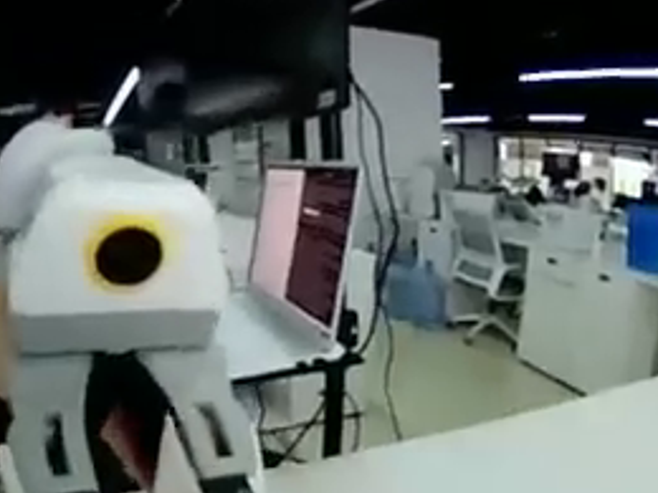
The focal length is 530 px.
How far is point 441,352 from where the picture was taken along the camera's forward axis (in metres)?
3.269

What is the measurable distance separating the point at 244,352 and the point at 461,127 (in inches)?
228.81

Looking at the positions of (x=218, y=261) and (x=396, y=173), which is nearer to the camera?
(x=218, y=261)

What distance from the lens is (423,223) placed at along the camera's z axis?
158.31 inches

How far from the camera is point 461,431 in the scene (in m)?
0.750

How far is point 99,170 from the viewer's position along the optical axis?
0.548ft

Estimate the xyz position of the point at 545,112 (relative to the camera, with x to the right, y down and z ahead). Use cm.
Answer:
(246.3, -161.3, 555.0)

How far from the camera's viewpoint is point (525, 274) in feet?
10.935

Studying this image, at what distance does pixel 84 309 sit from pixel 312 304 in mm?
575

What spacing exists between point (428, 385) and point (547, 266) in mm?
1004

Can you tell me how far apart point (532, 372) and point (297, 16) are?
9.578 ft

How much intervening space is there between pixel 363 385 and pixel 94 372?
2664 mm

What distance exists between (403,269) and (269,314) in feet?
10.287

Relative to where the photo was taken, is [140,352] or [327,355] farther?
[327,355]

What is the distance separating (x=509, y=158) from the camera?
580.6cm

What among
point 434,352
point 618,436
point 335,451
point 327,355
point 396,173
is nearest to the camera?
point 327,355

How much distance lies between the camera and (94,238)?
0.506 ft

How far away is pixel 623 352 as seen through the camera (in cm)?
241.4

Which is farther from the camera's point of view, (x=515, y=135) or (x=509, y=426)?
(x=515, y=135)

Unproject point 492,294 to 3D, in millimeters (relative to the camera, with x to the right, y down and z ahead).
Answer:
(1080, 267, 3390)

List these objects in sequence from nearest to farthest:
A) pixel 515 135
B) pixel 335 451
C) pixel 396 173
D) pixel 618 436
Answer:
pixel 618 436, pixel 335 451, pixel 396 173, pixel 515 135

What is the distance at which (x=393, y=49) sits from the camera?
4892mm

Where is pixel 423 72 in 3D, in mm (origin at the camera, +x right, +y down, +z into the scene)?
(976, -1739, 4996)
